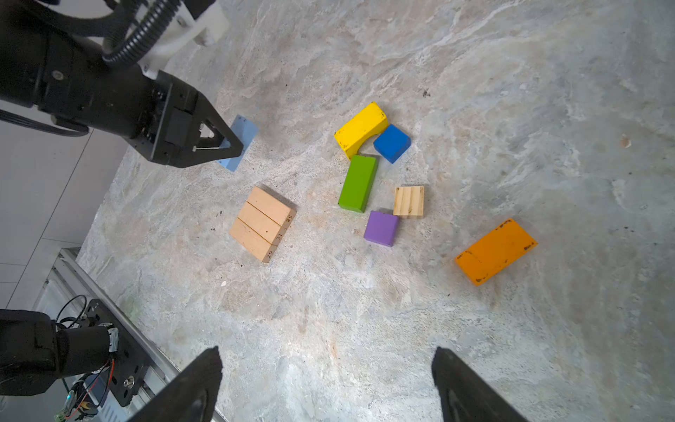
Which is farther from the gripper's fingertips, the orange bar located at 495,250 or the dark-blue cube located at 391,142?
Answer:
the dark-blue cube
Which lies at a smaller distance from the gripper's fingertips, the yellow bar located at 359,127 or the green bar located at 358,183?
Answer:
the green bar
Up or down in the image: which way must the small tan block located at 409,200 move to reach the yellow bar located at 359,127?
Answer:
up
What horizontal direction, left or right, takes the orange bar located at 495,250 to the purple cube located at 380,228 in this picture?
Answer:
left
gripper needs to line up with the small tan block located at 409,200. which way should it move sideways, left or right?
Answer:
right
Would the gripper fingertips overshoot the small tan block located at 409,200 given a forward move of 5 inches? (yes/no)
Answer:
no
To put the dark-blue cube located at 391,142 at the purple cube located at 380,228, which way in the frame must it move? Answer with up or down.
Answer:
down
